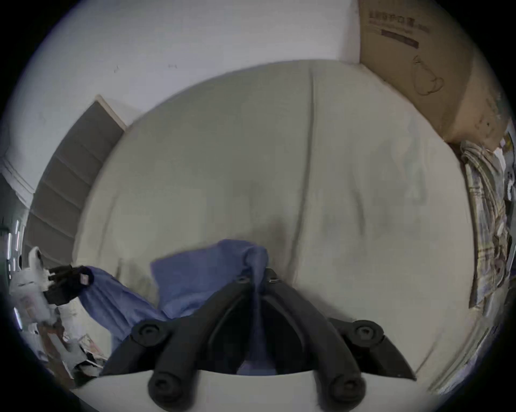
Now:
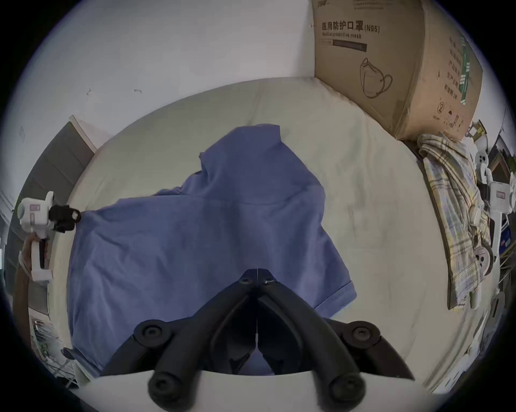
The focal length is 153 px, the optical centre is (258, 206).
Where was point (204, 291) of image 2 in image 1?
[293, 280]
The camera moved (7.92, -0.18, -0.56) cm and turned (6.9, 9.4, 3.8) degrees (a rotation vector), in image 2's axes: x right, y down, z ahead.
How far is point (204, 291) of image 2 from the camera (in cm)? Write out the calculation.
In image 1: (293, 280)
Lens distortion: too large to triangulate
Depth: about 14.6 cm
